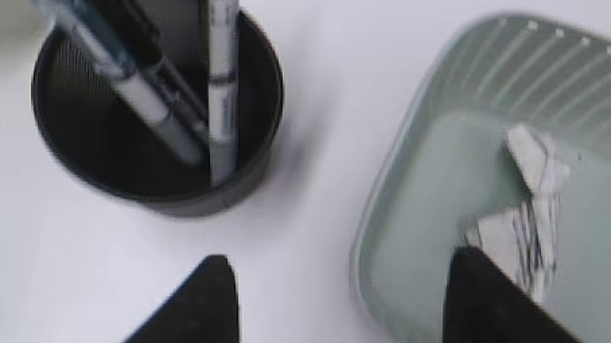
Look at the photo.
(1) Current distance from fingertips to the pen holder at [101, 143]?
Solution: approximately 19.1 cm
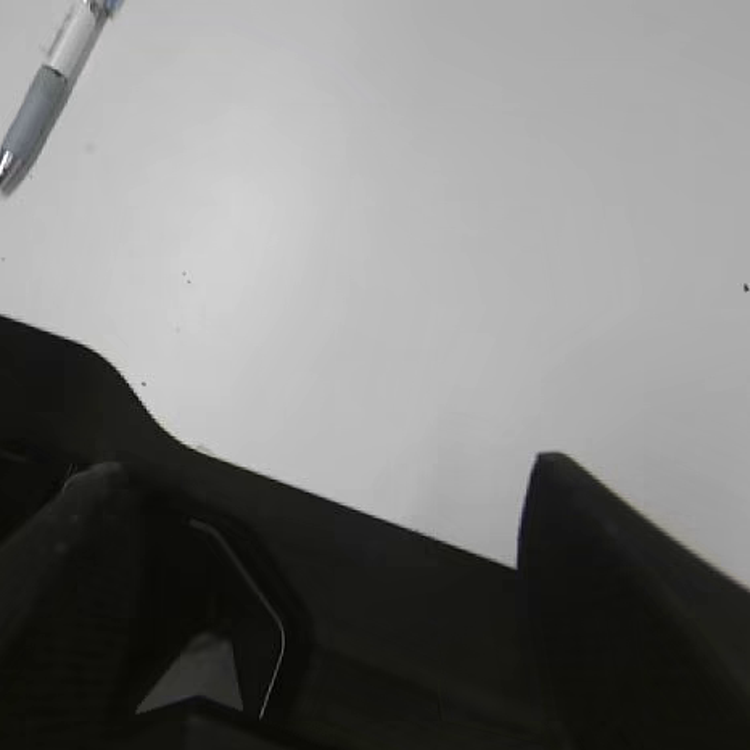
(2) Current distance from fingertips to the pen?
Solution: approximately 28.5 cm
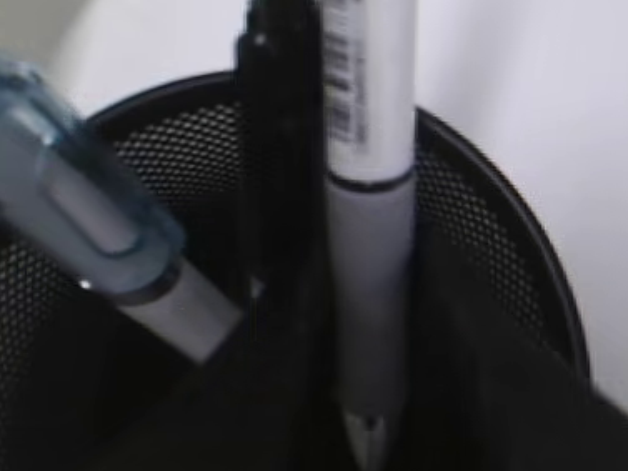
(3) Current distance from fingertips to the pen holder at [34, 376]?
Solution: approximately 5.0 cm
